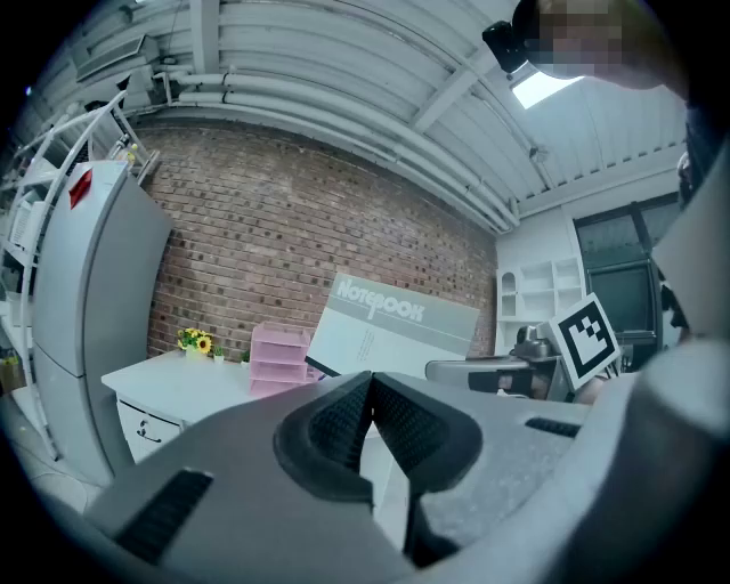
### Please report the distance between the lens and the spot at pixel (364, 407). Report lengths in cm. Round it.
Approx. 9 cm.

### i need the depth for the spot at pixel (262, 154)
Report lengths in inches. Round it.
Approx. 38 in.

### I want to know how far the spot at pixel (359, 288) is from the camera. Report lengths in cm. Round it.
Approx. 24 cm.

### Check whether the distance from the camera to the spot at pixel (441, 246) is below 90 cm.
No.

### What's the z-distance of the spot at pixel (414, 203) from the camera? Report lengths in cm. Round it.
Approx. 154 cm.

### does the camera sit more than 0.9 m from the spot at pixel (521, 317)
Yes.

